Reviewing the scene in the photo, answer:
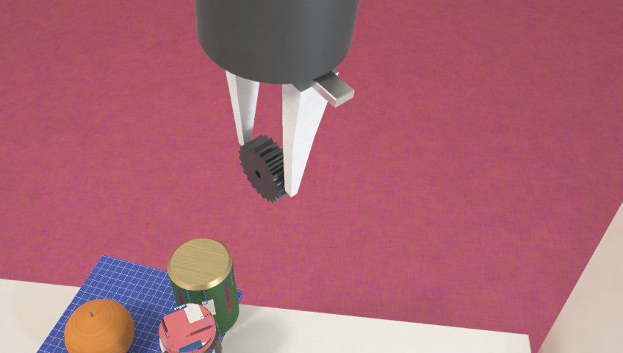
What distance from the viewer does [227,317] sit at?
27.98 inches

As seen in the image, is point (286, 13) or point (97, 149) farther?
point (97, 149)

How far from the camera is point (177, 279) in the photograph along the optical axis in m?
0.655

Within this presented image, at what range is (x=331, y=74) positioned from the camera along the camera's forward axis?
1.008ft

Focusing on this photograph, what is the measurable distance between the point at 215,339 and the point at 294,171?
30.0cm

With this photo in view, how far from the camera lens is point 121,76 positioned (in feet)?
7.357

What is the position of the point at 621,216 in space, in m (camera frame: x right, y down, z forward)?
(0.301, 0.039, 0.574)

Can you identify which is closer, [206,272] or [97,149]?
[206,272]

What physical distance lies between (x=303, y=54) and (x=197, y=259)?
43.9cm

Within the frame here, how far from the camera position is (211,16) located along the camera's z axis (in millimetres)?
279

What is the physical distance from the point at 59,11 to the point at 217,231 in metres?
1.485

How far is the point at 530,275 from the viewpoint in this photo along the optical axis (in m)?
1.615

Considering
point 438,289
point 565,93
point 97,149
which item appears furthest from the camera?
point 565,93

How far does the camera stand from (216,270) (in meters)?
0.665

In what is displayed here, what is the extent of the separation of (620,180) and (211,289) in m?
1.644

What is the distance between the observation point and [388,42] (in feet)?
7.982

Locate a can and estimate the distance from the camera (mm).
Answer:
(206, 279), 655 mm

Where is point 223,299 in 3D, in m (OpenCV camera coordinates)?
(-0.101, 0.142, 0.683)
